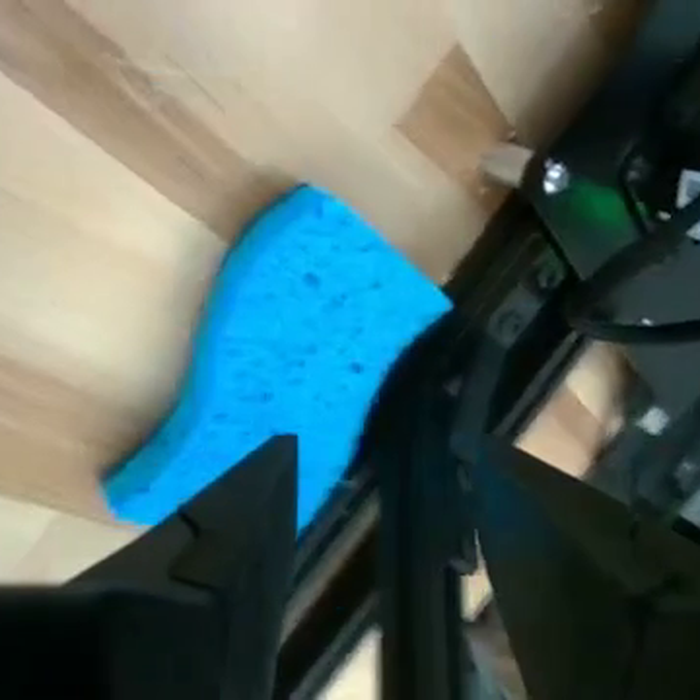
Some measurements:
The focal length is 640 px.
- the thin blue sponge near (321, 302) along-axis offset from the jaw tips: 8 cm
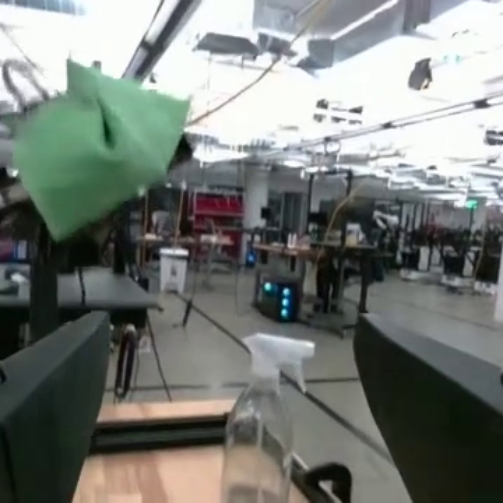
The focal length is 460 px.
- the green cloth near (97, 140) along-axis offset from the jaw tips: 21 cm
